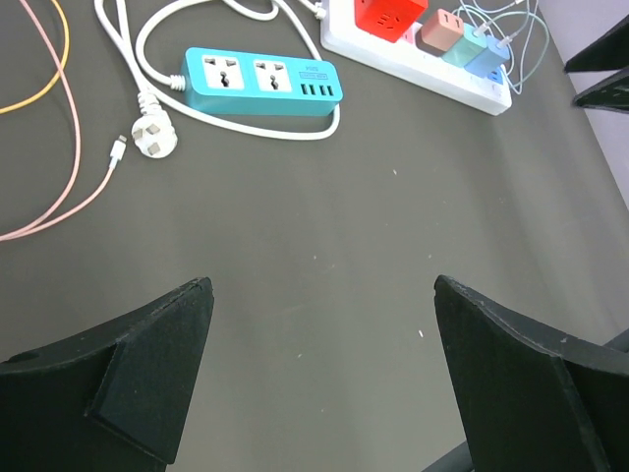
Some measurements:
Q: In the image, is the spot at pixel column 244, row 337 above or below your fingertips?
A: The spot at pixel column 244, row 337 appears below the fingertips in the image.
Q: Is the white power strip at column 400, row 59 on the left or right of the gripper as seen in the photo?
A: To line up with the white power strip at column 400, row 59, the gripper must shift right.
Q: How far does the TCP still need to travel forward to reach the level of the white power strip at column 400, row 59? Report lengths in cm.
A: Only counting the approach direction, the white power strip at column 400, row 59 is forward of the fingertip plane by 39.2 cm.
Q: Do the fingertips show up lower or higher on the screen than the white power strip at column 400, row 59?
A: In the image, the fingertips appear lower than the white power strip at column 400, row 59.
